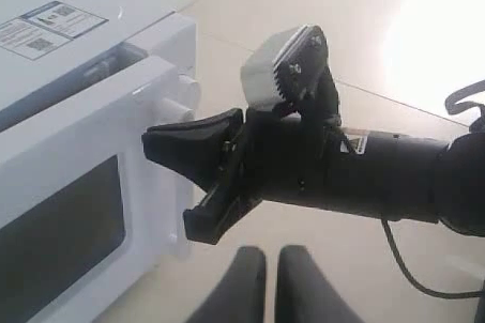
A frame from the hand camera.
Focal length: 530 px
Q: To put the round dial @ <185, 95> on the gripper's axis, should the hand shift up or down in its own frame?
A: down
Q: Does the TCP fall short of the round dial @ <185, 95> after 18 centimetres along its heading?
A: yep
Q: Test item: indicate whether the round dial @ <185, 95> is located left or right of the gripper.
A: left
